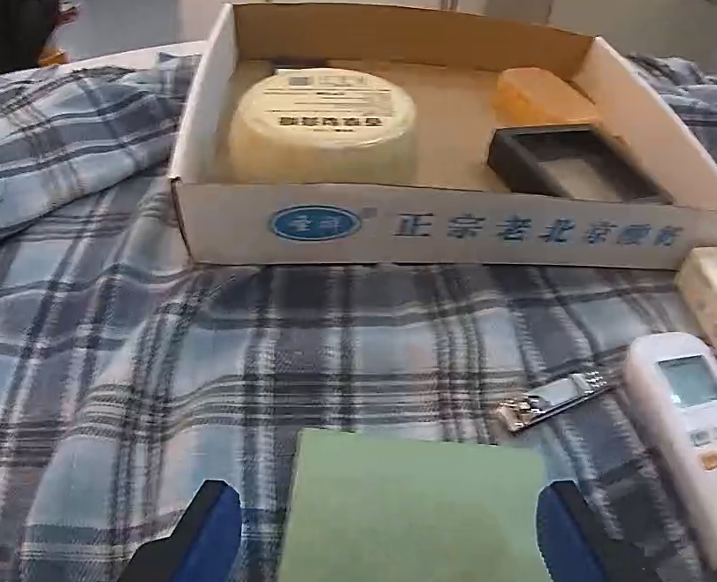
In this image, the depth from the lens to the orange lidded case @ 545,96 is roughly twenty-eight centimetres.
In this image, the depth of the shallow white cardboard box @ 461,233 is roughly nineteen centimetres.
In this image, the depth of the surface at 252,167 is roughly eighteen centimetres.
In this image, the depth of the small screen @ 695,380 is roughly sixteen centimetres.
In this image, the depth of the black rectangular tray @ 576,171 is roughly twenty-six centimetres.
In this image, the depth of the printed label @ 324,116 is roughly eighteen centimetres.
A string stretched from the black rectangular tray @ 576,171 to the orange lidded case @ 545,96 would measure five centimetres.
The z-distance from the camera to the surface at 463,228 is nineteen centimetres.
